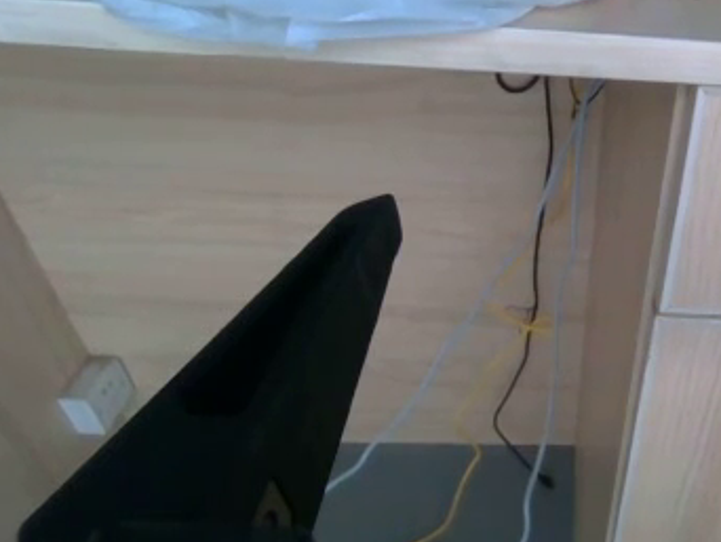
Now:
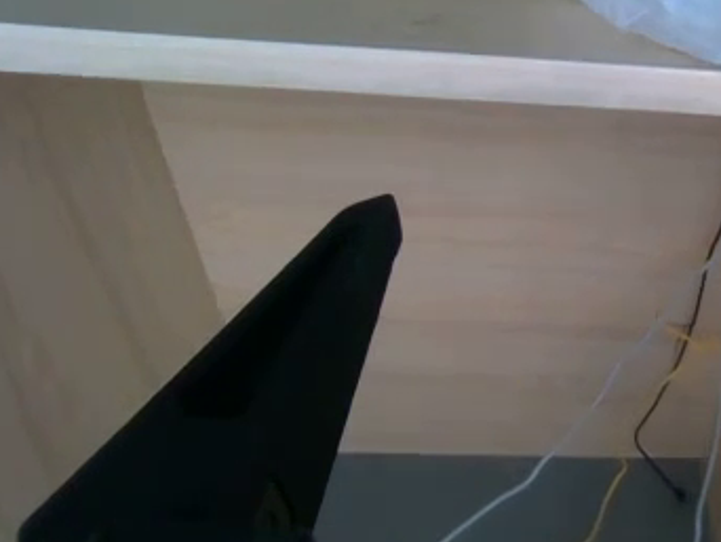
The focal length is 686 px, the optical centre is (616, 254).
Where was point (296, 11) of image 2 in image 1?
out of view
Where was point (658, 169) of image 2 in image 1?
[469, 150]
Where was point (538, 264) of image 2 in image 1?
hidden
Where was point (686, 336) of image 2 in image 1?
[530, 320]
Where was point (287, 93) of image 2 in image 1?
[82, 72]
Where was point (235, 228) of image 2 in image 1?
[55, 209]
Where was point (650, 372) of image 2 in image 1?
[499, 358]
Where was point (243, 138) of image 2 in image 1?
[46, 117]
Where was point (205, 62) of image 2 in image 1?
out of view
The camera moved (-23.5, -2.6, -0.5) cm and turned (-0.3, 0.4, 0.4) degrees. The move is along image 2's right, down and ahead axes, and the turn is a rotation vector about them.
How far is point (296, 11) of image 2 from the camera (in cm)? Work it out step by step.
In image 1: out of view, so can't triangulate
Depth by eye ≈ 27.8 cm
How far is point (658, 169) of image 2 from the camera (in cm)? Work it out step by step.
In image 1: (469, 150)
Lens distortion: small
With the camera's turn undone = (469, 150) rotated by (0.3, -0.4, -0.4) degrees = (463, 147)
Disparity in x = 463 - 658 = -195 px
Pixels from centre = 463 - 616 = -153 px
Depth = (focal length × move right - pixels from centre × move ahead) / disparity = (686 × (-23.5) - (-153) × (-0.5)) / (-195) = (-16121 - 76.5) / (-195) = -16197.5 / (-195) = 83.1 cm
